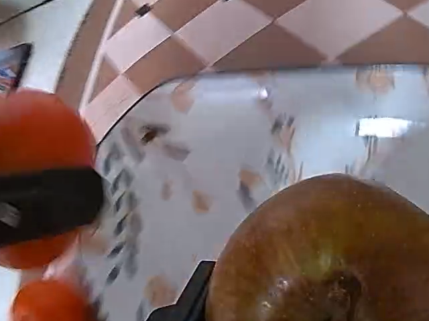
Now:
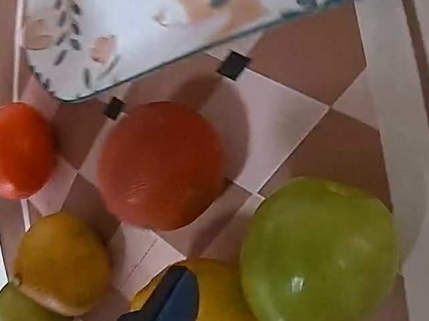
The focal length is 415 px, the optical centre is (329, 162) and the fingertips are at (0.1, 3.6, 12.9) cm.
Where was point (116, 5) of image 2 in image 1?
[178, 248]
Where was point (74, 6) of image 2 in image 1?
[135, 218]
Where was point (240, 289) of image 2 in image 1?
out of view
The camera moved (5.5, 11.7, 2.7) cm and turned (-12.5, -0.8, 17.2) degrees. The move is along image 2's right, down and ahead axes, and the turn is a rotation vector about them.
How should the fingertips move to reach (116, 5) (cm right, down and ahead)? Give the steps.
Match in image 1: (178, 248)
Lens distortion: too large to triangulate
Estimated depth ≈ 20.4 cm
Right of the camera ≈ -12.3 cm
Down from the camera ≈ -9.1 cm
Offset = (right, down, depth) - fingertips = (-12.3, -9.1, 20.4) - (0.1, 3.6, 12.9) = (-12.4, -12.7, 7.5) cm
Is that point where the fingertips would close? no
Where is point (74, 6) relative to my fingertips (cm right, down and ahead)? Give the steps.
Match in image 1: (135, 218)
Lens distortion: too large to triangulate
Estimated depth ≈ 21.5 cm
Right of the camera ≈ -16.3 cm
Down from the camera ≈ -10.0 cm
Offset = (right, down, depth) - fingertips = (-16.3, -10.0, 21.5) - (0.1, 3.6, 12.9) = (-16.4, -13.6, 8.6) cm
Is that point where the fingertips would close? no
